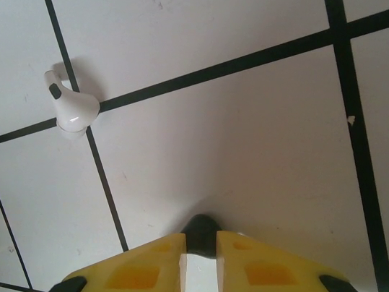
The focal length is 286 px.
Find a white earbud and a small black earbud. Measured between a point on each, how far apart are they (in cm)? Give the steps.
White earbud: pixel (71, 106), depth ≈ 10.5 cm
Small black earbud: pixel (201, 228), depth ≈ 10.1 cm
Offset in the image plane ≈ 6.5 cm
Depth offset = 10.5 − 10.1 = 0.4 cm
Distance = √(offset in the image plane² + depth offset²) = √(6.5² + 0.4²) = 6.5 cm
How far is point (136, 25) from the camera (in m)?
0.10
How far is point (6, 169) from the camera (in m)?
0.16
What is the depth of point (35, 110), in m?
0.14
